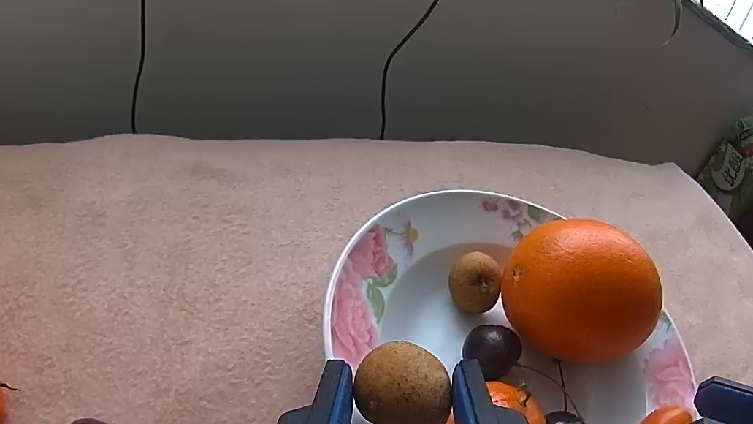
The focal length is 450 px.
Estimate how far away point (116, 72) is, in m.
0.307
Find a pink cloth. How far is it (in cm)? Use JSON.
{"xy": [156, 248], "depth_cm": 18.9}
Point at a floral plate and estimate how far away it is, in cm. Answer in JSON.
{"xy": [353, 284], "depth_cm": 17.3}
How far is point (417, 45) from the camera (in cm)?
39.1
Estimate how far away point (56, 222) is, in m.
0.177
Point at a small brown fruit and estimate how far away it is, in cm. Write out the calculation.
Location: (474, 282)
Edge pixels: (470, 314), (477, 251)
Size in pixels = sqrt((477 - 470)^2 + (314 - 251)^2) = 63 px
Actual size ≈ 2.9 cm
Distance = focal length * actual size / size in pixels = 450 * 2.9 / 63 = 20.7 cm
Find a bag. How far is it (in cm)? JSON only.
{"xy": [748, 160], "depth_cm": 61.5}
